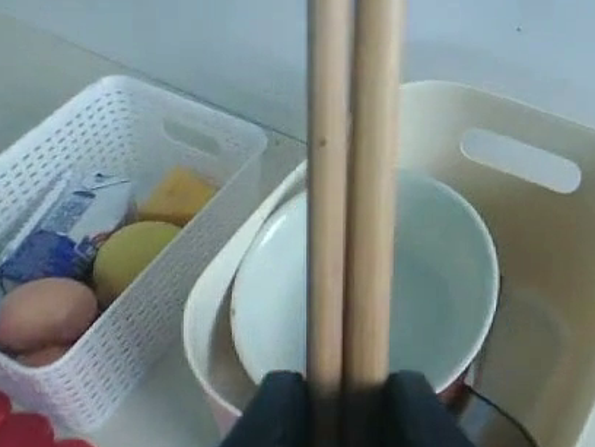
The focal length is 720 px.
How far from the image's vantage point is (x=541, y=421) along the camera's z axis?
1.409 feet

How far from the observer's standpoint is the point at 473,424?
35.6 centimetres

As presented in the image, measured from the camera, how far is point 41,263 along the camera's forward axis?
0.473 meters

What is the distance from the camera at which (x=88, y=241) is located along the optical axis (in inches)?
19.42

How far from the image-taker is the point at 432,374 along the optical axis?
33.3cm

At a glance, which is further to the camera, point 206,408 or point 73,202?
point 73,202

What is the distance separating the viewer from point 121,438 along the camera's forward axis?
0.443 metres

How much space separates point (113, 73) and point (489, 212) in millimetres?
405

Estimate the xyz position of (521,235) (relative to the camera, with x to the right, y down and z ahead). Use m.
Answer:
(0.150, 0.008, 0.474)

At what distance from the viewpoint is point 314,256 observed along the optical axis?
0.326 feet

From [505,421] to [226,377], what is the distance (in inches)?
5.53

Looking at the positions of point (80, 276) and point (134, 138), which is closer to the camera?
point (80, 276)

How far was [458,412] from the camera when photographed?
0.359 m

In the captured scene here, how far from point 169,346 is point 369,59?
419 mm

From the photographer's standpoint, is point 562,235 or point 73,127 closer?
point 562,235

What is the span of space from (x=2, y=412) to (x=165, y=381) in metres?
0.097

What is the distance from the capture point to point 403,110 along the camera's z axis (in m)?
0.442

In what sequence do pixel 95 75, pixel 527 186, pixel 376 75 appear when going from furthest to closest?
pixel 95 75 → pixel 527 186 → pixel 376 75

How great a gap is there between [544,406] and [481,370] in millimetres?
44

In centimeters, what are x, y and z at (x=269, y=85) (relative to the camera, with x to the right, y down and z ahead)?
(-2.4, -11.6, 60.8)

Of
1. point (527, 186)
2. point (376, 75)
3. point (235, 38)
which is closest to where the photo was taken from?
point (376, 75)

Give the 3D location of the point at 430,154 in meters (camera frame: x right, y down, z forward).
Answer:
(0.088, -0.046, 0.469)

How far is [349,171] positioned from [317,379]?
0.031 m
